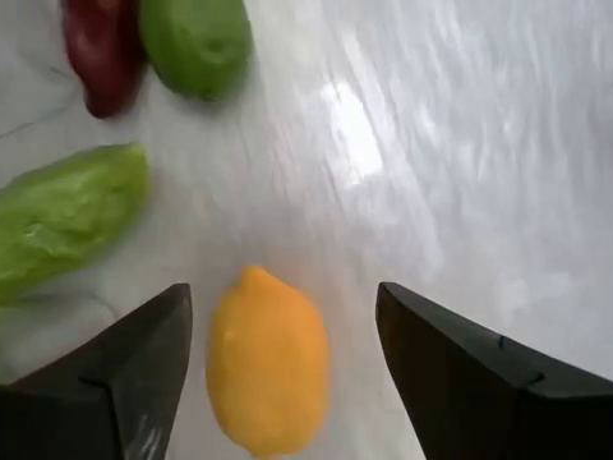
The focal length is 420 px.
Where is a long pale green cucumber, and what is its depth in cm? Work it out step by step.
Location: (24, 230)
Opposite edges: (6, 186), (55, 276)
Apparent size = √((55 − 6)² + (276 − 186)²) = 102 px
Real size ≈ 4.3 cm
Distance from the camera = focal length × real size ÷ apparent size = 420 × 4.3 ÷ 102 = 17.7 cm
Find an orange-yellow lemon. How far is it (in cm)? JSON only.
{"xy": [267, 360], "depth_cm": 14.8}
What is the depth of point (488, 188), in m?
0.192
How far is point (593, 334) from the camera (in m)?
0.187
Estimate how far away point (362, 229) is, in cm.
20.1
